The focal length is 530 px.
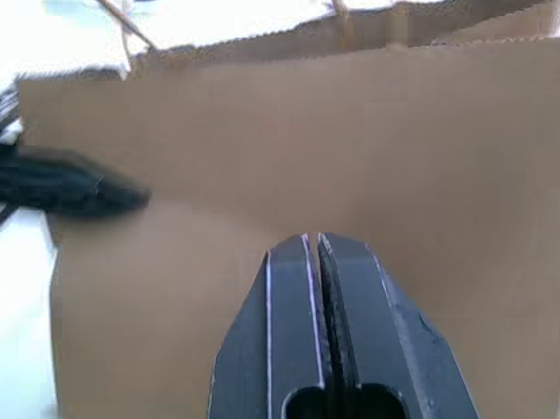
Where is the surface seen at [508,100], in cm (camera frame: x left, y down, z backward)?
(-5.6, -2.7, -13.2)

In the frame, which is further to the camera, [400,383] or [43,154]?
[43,154]

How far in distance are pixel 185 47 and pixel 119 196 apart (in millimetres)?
53

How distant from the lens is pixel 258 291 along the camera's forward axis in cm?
7.8

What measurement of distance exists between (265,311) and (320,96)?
3.49 inches

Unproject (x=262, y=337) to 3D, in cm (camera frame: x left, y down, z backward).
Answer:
(0.2, 1.7, -6.9)

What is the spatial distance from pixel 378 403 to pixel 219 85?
0.12 m

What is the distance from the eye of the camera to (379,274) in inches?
3.04

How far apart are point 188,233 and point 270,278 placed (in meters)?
0.11

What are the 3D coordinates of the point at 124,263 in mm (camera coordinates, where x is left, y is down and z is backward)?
(58, 20, -197)

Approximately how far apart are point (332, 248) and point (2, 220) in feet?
0.55

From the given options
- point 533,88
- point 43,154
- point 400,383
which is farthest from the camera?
point 43,154

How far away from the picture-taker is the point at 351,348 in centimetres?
6.6

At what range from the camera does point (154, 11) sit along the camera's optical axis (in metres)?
0.59

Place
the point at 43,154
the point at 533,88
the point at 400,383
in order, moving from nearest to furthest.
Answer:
the point at 400,383
the point at 533,88
the point at 43,154

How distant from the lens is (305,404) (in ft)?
0.20

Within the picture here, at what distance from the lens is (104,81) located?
173mm

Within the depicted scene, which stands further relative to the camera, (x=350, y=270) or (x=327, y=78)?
(x=327, y=78)

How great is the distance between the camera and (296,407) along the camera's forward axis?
0.06m

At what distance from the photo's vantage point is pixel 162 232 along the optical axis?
0.612 feet

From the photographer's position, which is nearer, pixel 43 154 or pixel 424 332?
pixel 424 332

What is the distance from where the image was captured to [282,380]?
6.2 centimetres
